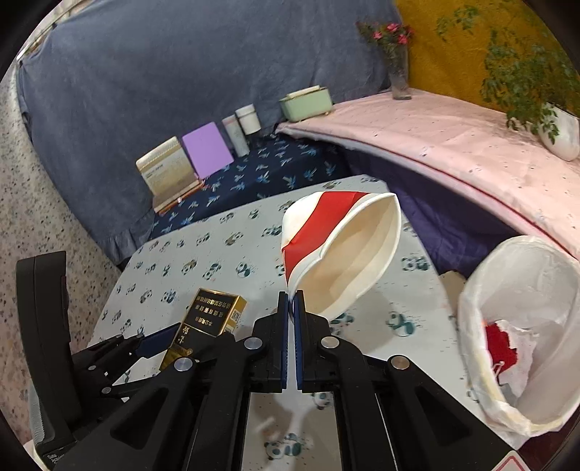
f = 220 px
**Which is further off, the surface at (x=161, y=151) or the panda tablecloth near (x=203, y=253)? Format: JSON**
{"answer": "surface at (x=161, y=151)"}

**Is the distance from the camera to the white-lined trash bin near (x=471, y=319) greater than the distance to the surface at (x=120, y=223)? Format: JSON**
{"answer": false}

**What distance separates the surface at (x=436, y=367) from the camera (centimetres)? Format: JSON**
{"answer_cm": 15.0}

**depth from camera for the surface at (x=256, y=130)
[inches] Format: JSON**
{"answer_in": 35.5}

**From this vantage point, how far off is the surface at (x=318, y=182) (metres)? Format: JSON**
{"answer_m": 0.779}

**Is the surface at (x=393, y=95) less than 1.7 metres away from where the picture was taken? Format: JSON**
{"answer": true}

